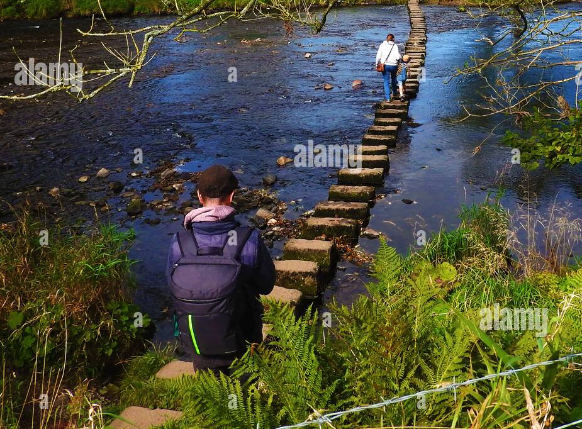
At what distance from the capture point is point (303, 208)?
9.96m

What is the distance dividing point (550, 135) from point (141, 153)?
784 cm

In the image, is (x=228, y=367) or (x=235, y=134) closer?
(x=228, y=367)

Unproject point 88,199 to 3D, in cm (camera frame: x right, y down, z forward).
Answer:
(-328, -26, 1044)

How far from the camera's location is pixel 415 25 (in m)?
24.5

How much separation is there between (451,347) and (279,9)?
551 cm

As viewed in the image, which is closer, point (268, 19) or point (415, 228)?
point (415, 228)

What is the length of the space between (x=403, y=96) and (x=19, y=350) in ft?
40.3

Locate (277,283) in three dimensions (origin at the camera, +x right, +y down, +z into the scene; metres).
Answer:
(-0.15, 0.78, 7.26)

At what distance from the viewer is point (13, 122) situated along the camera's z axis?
48.5 feet

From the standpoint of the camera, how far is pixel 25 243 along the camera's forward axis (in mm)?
7126

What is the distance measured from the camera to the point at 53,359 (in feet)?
20.2

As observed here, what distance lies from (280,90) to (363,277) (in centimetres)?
1112

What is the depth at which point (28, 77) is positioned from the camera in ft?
59.8

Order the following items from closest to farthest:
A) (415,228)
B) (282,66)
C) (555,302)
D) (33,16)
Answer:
1. (555,302)
2. (415,228)
3. (282,66)
4. (33,16)

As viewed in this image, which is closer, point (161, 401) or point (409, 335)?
point (409, 335)

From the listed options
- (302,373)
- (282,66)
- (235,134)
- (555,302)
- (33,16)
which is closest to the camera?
(302,373)

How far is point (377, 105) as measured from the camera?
14565mm

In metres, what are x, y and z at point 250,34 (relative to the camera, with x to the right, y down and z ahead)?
(-1.72, -7.74, 26.84)

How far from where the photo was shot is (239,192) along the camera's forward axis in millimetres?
10618

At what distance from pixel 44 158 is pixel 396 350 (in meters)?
10.5

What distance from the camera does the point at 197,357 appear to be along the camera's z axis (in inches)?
151

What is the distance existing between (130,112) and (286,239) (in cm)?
854
